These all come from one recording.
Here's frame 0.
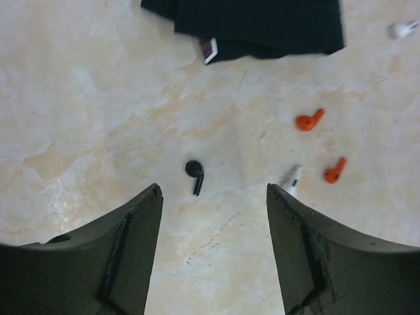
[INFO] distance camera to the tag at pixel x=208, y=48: 0.222 m
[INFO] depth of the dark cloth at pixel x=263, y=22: 0.205 m
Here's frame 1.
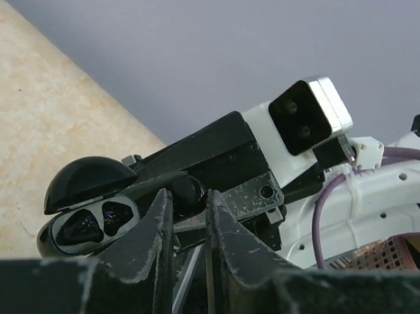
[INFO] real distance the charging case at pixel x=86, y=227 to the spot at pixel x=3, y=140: 0.401 m
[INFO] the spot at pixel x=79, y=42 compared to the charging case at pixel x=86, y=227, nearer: the charging case at pixel x=86, y=227
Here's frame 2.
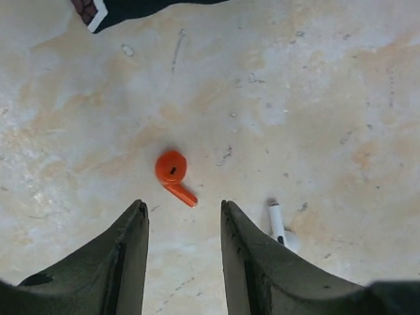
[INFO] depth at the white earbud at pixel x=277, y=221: 0.194 m
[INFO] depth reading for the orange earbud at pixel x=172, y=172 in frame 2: 0.180 m
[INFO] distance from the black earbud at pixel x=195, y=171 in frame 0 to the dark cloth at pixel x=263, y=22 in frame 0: 0.137 m
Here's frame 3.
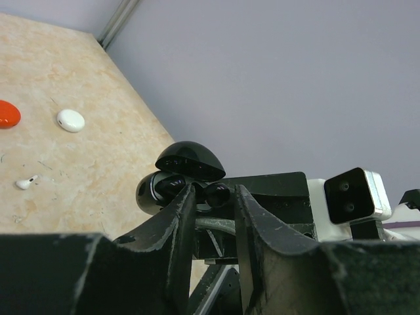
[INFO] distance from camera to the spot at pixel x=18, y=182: 0.364 m
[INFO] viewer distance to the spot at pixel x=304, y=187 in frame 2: 0.198 m
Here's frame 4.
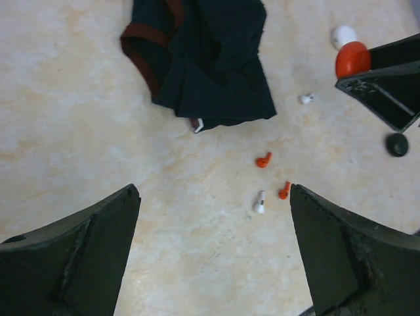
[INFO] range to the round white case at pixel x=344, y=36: 0.476 m
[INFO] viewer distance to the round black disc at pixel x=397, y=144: 0.490 m
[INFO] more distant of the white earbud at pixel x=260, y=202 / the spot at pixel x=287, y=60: the spot at pixel x=287, y=60
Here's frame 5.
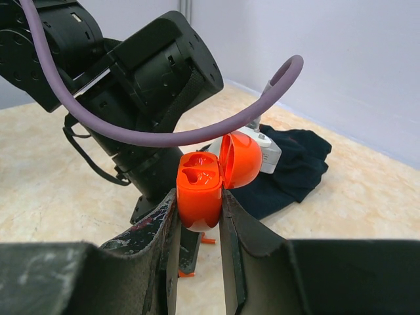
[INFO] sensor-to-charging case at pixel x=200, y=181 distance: 0.116 m
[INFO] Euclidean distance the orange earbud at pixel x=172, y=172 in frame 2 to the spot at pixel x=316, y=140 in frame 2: 0.074 m
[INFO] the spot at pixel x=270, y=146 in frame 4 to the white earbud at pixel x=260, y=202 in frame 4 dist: 0.091 m
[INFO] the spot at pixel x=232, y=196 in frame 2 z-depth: 0.195 m
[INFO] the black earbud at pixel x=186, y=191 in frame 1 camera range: 0.137 m
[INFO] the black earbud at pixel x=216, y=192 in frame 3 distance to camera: 0.158 m
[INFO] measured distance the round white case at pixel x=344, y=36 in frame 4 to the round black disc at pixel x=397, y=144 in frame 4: 0.229 m
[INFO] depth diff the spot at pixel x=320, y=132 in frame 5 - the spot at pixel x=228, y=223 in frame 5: 0.539 m
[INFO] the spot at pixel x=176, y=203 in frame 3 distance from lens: 0.113 m
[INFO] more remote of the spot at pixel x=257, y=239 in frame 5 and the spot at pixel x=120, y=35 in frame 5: the spot at pixel x=120, y=35 in frame 5
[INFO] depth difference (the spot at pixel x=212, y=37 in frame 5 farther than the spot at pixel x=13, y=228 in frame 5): 0.500 m
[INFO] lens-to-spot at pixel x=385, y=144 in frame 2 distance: 0.195 m
